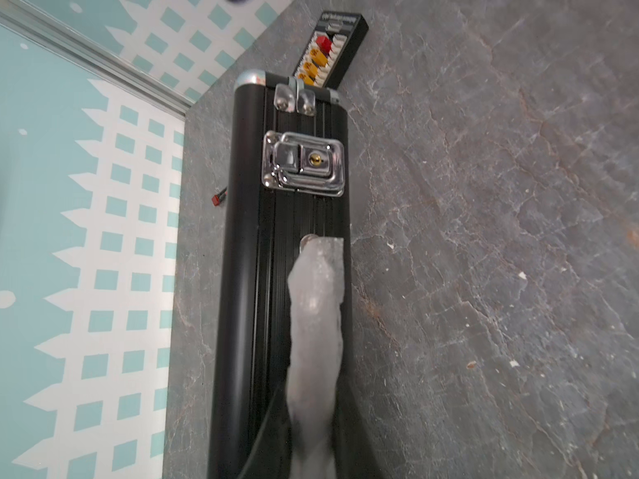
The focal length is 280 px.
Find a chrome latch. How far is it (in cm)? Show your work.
Location: (302, 159)
Edges: (262, 158), (344, 168)
Apparent size = √((344 − 262)² + (168 − 158)²) = 83 px
Real size ≈ 4.0 cm
Distance from the camera = focal length × real size / apparent size = 280 × 4.0 / 83 = 13.5 cm
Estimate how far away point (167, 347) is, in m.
0.49
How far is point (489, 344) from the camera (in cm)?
18.7
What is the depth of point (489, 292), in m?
0.19
